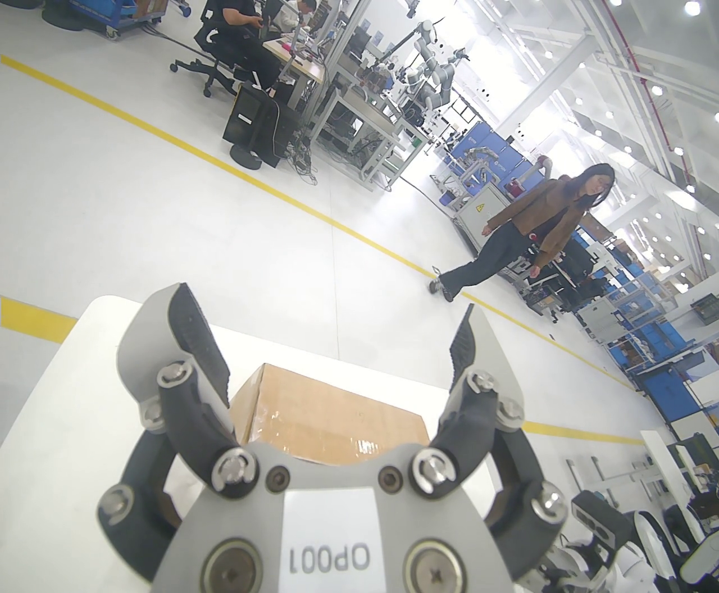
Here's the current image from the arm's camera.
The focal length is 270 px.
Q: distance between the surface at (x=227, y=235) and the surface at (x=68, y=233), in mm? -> I get 704 mm.
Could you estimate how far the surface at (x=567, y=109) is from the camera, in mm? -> Depth: 5705 mm.
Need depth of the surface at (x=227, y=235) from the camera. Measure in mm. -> Estimated at 1569 mm.
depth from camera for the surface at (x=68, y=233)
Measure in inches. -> That's 41.1 in.
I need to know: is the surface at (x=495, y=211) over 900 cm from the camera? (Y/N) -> N
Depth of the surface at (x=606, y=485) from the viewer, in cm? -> Looks like 242.1 cm.
